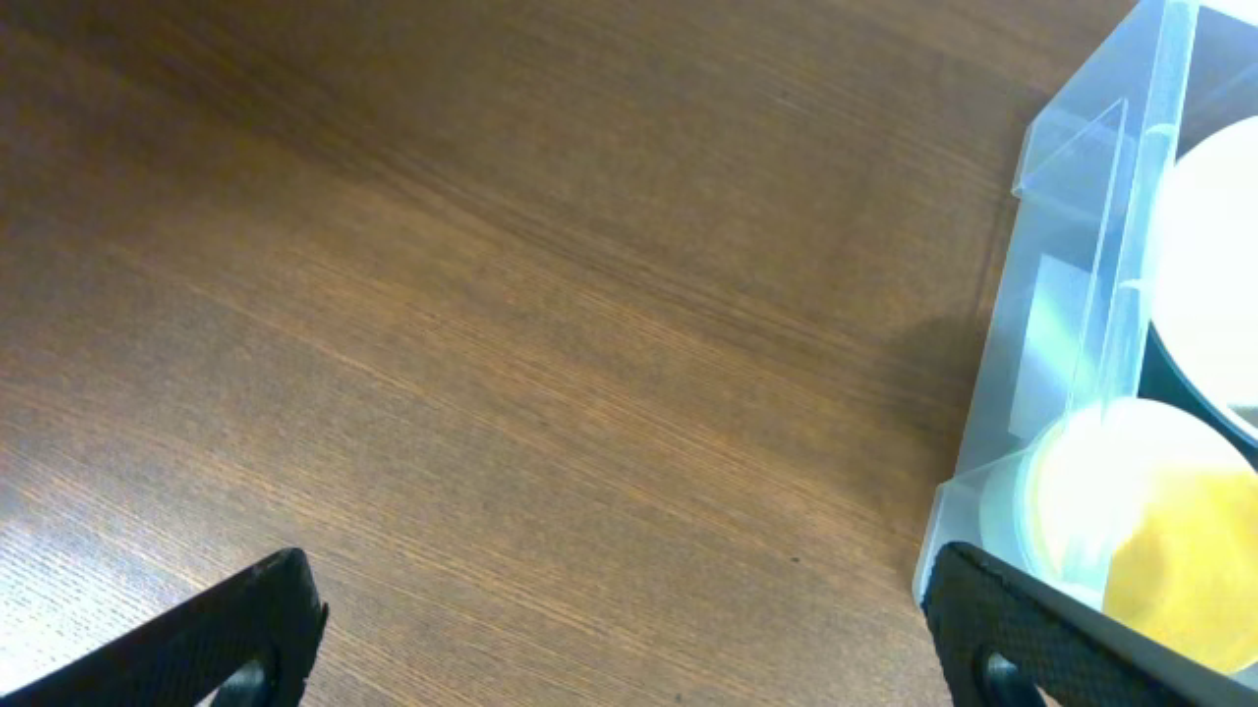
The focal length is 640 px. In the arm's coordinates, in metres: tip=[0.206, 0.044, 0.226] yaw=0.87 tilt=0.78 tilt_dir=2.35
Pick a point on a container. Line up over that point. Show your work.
Container: pixel (1164, 87)
Going straight down, the gripper lands at: (580, 569)
Error right in the image ≈ 0.248 m
Error up in the image ≈ 0.207 m
Image right, in the arm's axes = (cos(yaw), sin(yaw)) = (cos(0.87), sin(0.87)) = (0.645, 0.764)
Image up, in the arm's axes = (-sin(yaw), cos(yaw)) = (-0.764, 0.645)
Move = error right × image right + error up × image up = 0.248 × (0.645, 0.764) + 0.207 × (-0.764, 0.645) = (0.002, 0.323) m
New position = tip + move = (0.206, 0.044) + (0.002, 0.323) = (0.208, 0.367) m
Length of the move = √(0.002² + 0.323²) = 0.323 m
Already lined up (within 0.02 m)? 0.323 ≥ 0.02, so no
